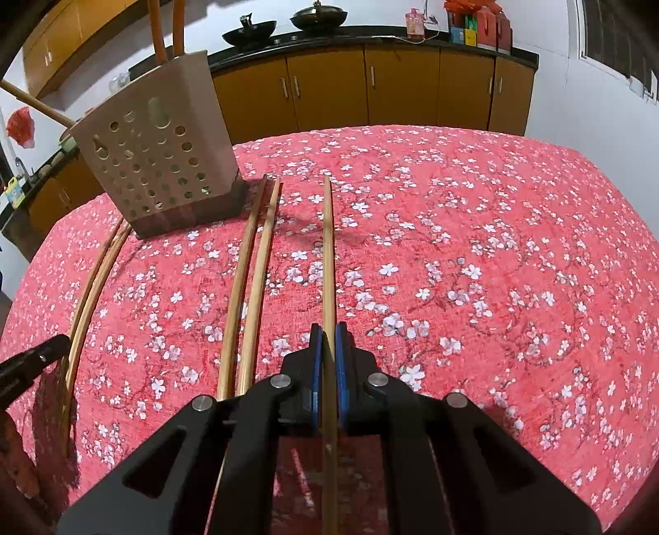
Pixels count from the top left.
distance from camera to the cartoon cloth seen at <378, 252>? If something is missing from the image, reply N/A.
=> N/A
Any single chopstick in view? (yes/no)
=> Yes
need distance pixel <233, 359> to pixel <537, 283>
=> 20.2 cm
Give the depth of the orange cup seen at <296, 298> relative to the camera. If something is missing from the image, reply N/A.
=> N/A
